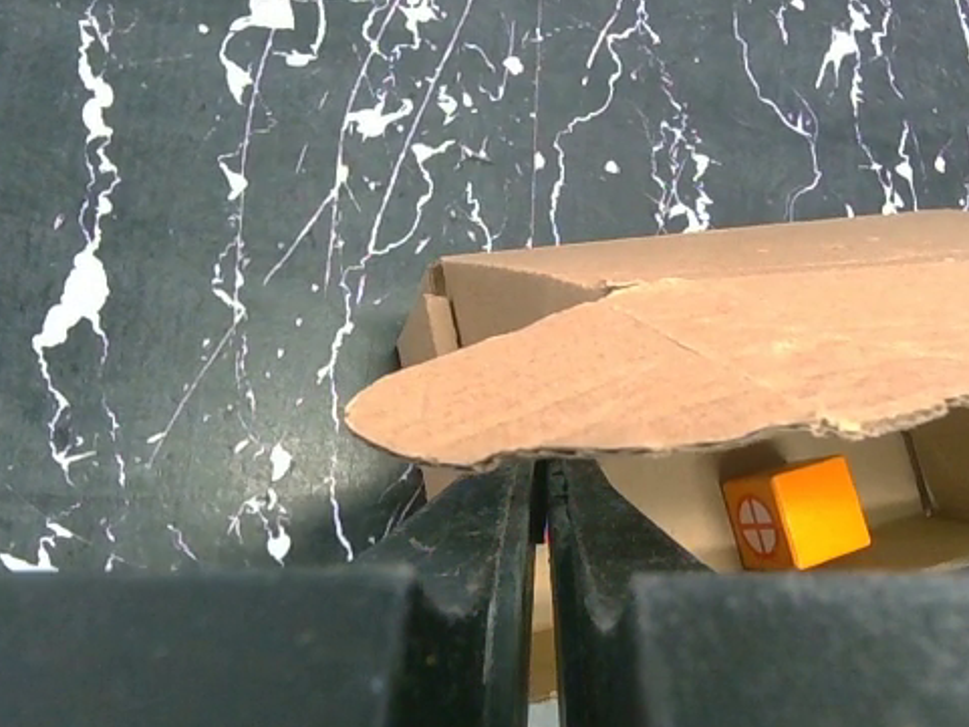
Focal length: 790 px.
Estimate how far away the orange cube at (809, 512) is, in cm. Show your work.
Physical size ~ 4.0 cm
Endpoints: (733, 532), (858, 501)
Size in pixels = sqrt((858 - 733)**2 + (532 - 501)**2) = 129 px
Depth = focal length * physical size / size in pixels = 790 * 4.0 / 129 = 24.5 cm
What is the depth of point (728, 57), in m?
0.307
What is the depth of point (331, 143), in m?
0.244
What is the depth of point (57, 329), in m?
0.205
